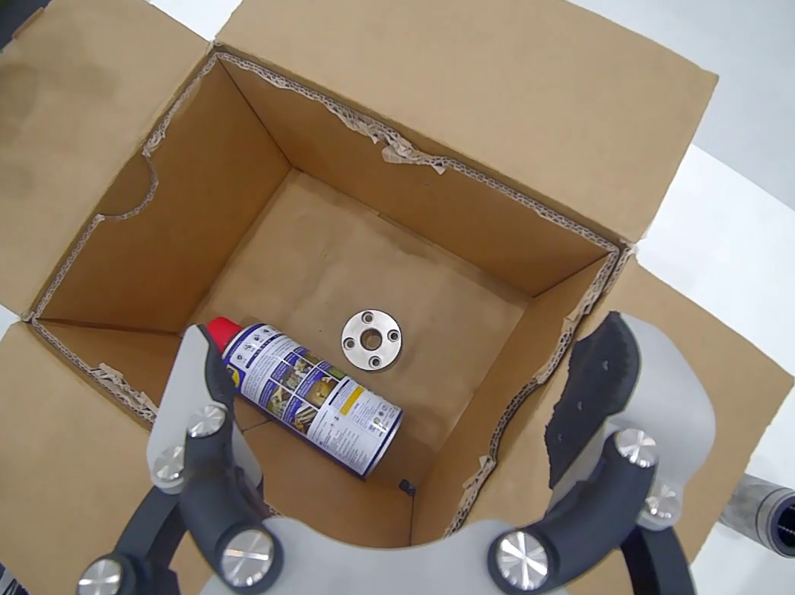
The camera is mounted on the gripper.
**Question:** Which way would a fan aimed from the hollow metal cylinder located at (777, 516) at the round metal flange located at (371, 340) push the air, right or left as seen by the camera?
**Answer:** left

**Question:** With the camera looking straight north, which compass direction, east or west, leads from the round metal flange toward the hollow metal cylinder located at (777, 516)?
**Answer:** east

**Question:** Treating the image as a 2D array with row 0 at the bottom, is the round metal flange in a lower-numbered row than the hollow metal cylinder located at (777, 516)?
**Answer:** no

